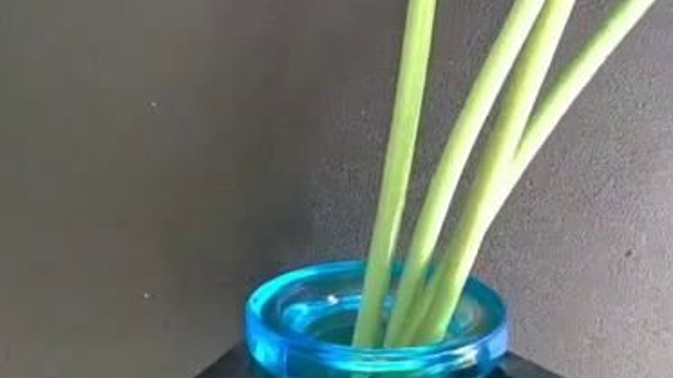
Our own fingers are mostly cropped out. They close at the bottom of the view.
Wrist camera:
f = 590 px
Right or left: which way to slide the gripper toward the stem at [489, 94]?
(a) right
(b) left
a
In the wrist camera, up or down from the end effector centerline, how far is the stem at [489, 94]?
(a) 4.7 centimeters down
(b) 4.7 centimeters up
b
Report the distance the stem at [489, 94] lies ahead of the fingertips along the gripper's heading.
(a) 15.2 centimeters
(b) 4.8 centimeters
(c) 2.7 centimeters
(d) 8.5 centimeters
c
